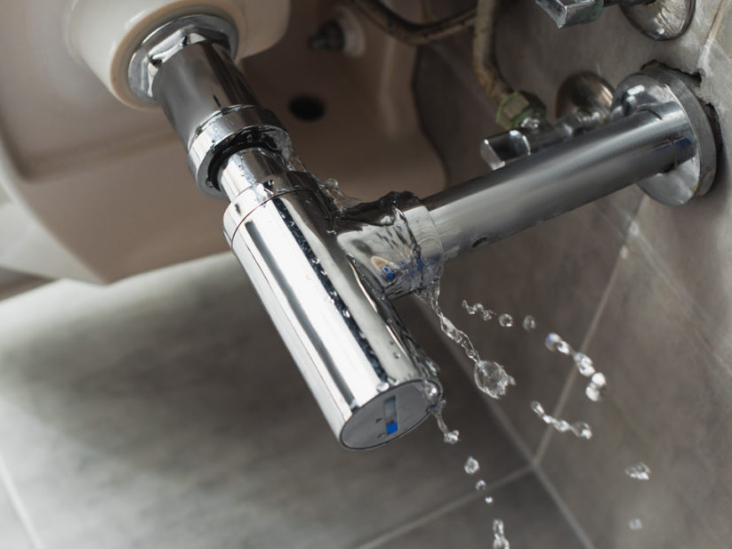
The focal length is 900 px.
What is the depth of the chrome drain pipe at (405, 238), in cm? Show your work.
Opposite edges: (133, 86), (695, 86)
Physical size ~ 27.3 cm
Apparent size = 695 - 133 = 562 px
Distance from the camera = focal length * physical size / apparent size = 900 * 27.3 / 562 = 43.7 cm
